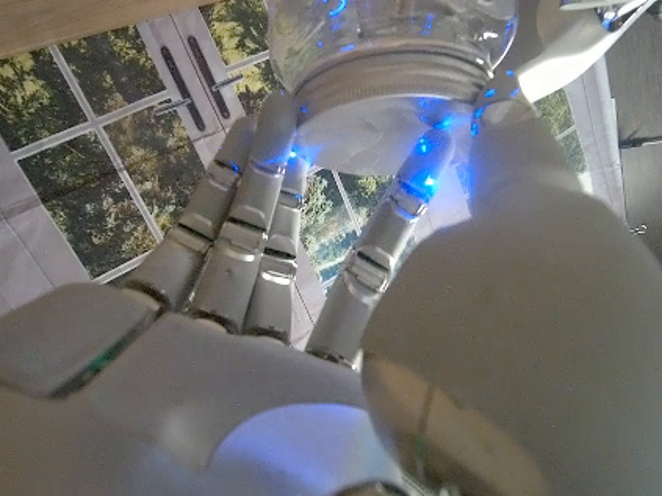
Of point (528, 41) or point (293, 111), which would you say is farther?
point (528, 41)

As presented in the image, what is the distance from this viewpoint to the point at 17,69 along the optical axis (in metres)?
0.473

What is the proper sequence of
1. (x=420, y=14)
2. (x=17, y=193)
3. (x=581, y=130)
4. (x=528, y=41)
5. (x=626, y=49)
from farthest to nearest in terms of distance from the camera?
1. (x=626, y=49)
2. (x=581, y=130)
3. (x=17, y=193)
4. (x=528, y=41)
5. (x=420, y=14)

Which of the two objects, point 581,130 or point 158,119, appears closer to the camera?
point 158,119

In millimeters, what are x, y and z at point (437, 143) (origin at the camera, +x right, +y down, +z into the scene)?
(37, -33, 123)

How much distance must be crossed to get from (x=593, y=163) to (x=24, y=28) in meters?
1.198

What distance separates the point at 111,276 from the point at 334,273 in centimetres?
38.1

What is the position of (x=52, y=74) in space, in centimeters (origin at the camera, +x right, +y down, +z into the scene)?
(-39.4, -22.7, 48.9)

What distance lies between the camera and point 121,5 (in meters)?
0.463

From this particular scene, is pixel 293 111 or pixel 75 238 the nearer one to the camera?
pixel 293 111

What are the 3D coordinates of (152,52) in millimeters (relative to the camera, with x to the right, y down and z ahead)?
(-273, -276, 534)

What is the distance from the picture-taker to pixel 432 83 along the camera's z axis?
107 mm

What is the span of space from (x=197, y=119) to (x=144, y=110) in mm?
78

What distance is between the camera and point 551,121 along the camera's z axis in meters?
0.871

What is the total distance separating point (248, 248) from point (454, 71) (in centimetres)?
8.0

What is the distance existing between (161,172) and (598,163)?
1071mm

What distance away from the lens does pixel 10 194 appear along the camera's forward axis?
1.586 feet

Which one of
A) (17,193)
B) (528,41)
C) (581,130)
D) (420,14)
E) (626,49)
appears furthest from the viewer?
(626,49)

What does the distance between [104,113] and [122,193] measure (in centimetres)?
11.0

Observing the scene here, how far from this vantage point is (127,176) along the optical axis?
1.761 feet

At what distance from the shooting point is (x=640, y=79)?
1.634 metres

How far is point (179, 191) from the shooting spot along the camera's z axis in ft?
1.866

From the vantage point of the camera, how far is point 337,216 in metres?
0.681
